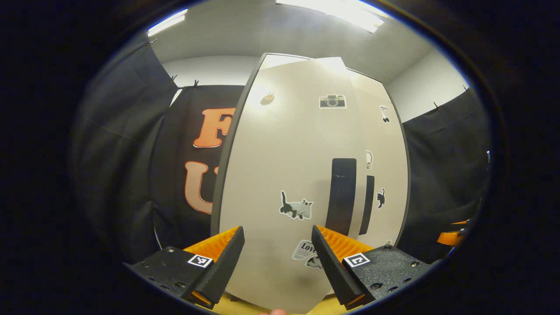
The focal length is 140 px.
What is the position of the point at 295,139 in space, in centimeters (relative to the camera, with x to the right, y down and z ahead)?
(3.0, -4.3, 25.8)

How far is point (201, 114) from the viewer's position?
0.794 m

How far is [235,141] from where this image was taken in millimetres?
289

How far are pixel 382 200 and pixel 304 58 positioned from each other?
1.944 ft

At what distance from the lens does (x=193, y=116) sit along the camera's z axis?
0.784m

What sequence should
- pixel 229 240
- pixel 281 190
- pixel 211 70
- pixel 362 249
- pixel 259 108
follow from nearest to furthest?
pixel 362 249 < pixel 229 240 < pixel 281 190 < pixel 259 108 < pixel 211 70

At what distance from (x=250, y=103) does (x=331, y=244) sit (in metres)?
0.347

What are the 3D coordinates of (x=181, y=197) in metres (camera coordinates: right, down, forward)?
(-0.597, 0.264, 0.673)

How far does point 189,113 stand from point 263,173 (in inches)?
35.44

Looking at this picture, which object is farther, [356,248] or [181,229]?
[181,229]

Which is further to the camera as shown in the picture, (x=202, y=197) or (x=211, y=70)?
(x=211, y=70)

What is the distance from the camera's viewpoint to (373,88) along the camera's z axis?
38.4 cm

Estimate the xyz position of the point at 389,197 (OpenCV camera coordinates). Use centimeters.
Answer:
(27.6, 10.6, 25.8)

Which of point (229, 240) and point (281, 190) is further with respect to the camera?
point (281, 190)

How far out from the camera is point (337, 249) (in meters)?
0.087

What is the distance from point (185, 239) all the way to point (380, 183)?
1114mm

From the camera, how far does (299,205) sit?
0.226 meters

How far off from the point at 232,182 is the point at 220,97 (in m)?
0.863

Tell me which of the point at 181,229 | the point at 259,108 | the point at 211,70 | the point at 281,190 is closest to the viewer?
the point at 281,190

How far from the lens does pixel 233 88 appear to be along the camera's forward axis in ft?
2.845

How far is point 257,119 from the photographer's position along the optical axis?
29.4cm

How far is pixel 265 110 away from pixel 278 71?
17.0cm

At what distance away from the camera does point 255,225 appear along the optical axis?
23.2 cm
